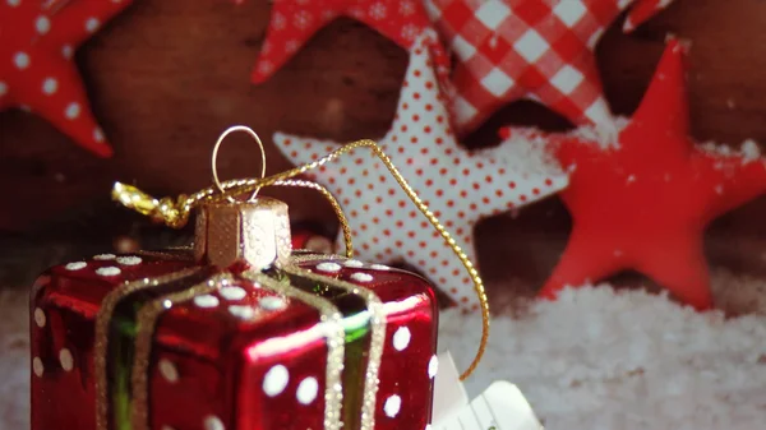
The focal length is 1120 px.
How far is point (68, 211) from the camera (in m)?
0.22
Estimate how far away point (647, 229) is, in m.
0.21
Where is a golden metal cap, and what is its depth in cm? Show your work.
Position in the image: (243, 234)
Edges: (194, 236), (289, 232)
Size in the image = sqrt((289 - 194)**2 + (236 - 232)**2) = 95 px
Real size ~ 1.3 cm
Depth = focal length * real size / size in the image = 1120 * 1.3 / 95 = 15.3 cm
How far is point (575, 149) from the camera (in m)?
0.21
